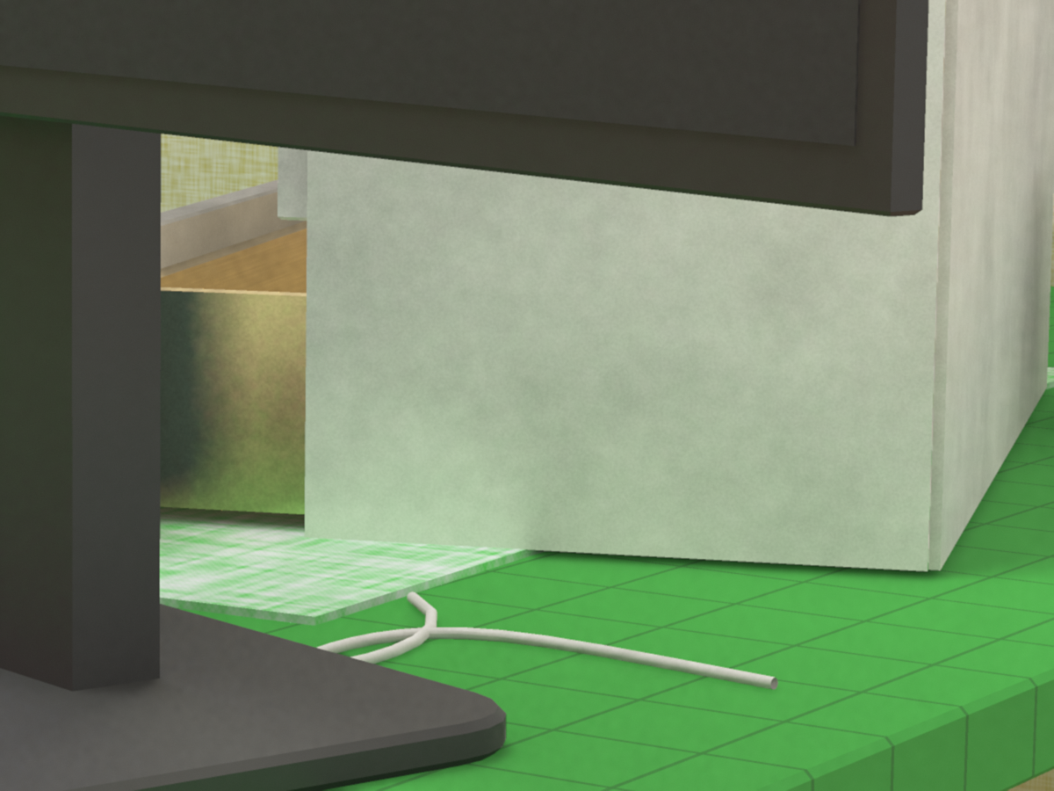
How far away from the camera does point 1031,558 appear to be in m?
1.148

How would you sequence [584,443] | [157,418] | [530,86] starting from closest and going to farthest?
[530,86]
[157,418]
[584,443]

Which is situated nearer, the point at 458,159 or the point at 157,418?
the point at 458,159

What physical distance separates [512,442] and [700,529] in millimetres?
62

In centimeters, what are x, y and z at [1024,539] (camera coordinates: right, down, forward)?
(15.6, 4.5, 118.1)

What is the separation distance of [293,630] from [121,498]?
133 mm

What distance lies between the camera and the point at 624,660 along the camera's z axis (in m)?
0.988

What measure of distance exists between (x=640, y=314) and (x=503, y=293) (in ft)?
0.138

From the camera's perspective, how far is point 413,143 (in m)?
0.765

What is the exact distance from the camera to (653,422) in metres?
1.122

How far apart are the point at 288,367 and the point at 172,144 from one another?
1060 mm

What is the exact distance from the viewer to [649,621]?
1.042 metres

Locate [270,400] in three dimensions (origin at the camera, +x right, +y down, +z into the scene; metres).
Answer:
(-0.079, 0.001, 1.157)

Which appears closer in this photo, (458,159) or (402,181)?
(458,159)

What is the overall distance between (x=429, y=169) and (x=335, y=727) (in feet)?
0.981

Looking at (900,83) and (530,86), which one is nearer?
(900,83)

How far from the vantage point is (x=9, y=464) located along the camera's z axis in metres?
0.912

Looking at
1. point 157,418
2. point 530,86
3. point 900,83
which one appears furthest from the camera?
point 157,418

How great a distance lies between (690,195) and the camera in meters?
1.111

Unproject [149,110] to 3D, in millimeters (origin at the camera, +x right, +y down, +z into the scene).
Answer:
(-84, -63, 837)

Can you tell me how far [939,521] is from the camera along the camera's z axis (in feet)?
3.645

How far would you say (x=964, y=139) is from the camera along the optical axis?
112.8 centimetres

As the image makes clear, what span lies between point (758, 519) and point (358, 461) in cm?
12.3
